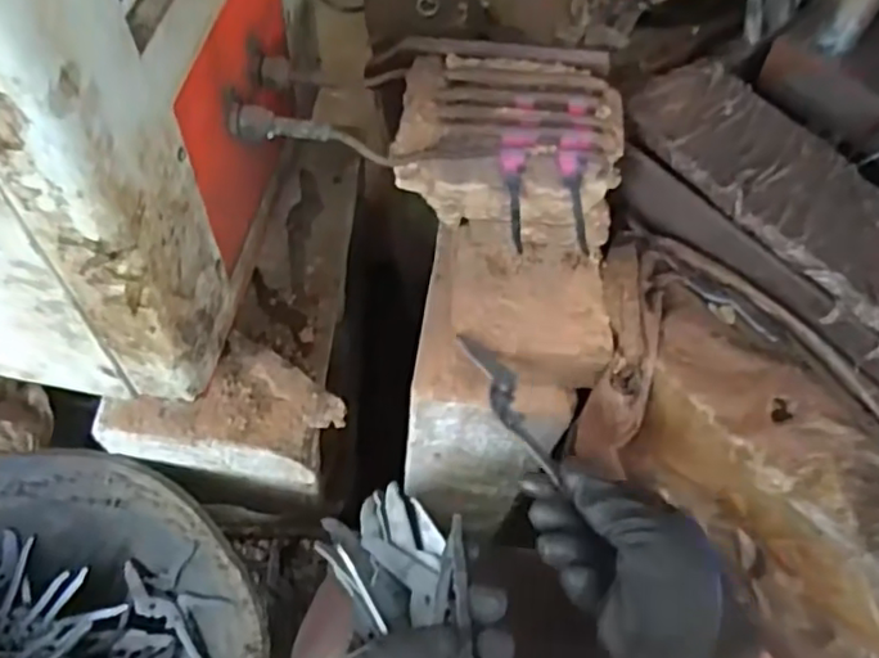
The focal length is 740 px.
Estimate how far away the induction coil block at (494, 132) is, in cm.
55.6
